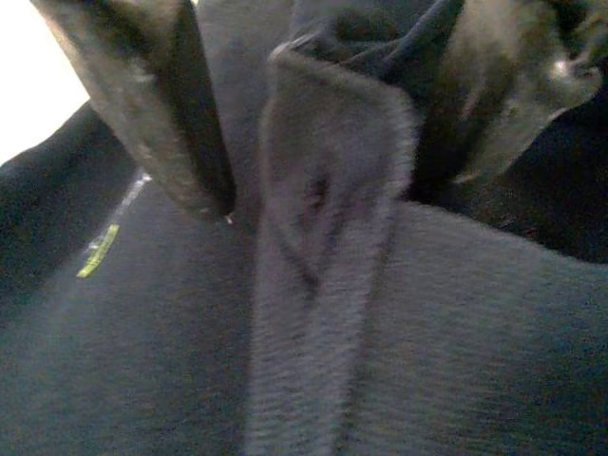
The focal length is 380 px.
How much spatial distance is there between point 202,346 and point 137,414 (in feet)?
0.065

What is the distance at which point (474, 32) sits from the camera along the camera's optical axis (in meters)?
0.060

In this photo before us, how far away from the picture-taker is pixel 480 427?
6.2cm

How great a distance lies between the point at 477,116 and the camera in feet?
0.214

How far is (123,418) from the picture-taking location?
84mm

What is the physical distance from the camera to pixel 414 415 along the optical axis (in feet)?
0.205

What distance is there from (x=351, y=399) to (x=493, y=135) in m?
0.052

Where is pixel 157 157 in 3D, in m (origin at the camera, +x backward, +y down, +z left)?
(-0.067, -0.014, 0.027)

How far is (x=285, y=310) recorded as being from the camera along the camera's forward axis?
0.246 ft

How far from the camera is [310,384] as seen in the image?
6.7cm

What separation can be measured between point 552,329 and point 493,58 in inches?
1.83

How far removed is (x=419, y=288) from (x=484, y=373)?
0.018m

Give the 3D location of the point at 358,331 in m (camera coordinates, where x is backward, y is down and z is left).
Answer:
(-0.066, 0.016, -0.009)

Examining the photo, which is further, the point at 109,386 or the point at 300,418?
the point at 109,386

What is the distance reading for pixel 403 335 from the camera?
6.6cm

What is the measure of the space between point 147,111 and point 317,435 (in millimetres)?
60

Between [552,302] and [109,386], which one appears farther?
[109,386]

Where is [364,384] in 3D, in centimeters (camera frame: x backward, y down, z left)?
(-6.4, 2.5, -1.0)

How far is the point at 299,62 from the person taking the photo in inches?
3.25

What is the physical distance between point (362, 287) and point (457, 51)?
43mm
